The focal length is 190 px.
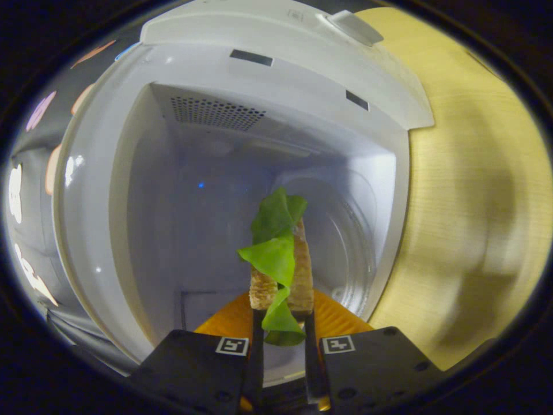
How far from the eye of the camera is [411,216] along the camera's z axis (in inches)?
5.89

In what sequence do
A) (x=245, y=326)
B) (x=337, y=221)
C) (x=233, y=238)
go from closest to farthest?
(x=245, y=326) < (x=337, y=221) < (x=233, y=238)

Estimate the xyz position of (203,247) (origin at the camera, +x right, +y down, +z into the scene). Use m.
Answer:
(-0.124, 0.077, 0.291)

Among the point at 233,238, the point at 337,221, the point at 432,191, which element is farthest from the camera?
the point at 233,238

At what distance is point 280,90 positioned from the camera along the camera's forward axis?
84 millimetres

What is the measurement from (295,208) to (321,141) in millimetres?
67

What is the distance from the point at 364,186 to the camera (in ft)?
0.512

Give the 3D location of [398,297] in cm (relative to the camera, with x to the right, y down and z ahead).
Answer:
(12.6, 10.5, 13.8)

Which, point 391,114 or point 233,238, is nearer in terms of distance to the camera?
point 391,114

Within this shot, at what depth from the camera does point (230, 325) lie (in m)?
0.079

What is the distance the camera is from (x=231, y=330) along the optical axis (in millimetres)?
74

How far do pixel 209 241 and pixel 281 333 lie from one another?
0.244 meters

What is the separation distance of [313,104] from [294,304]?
0.445 ft

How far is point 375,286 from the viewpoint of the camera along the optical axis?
0.148m

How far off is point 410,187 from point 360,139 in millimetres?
90

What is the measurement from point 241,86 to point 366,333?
151 mm

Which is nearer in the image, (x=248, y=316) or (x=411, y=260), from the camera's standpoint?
(x=248, y=316)

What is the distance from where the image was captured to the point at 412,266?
0.445 ft

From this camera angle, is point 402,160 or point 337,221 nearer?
point 402,160

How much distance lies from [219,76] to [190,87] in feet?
0.051

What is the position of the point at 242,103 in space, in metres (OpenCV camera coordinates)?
(-0.020, -0.067, 0.089)

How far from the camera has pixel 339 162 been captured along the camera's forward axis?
0.619ft

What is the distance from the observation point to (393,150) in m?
0.128
